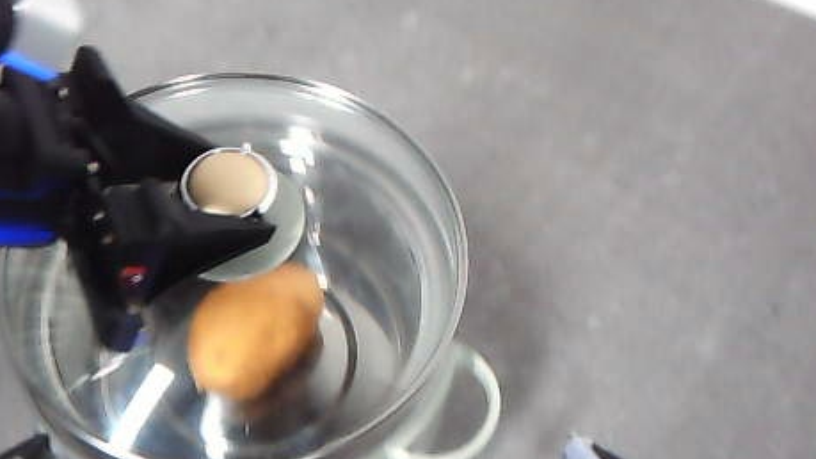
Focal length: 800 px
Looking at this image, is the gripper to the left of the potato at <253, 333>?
No
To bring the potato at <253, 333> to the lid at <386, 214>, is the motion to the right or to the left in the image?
right
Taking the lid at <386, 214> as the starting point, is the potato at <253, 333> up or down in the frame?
down
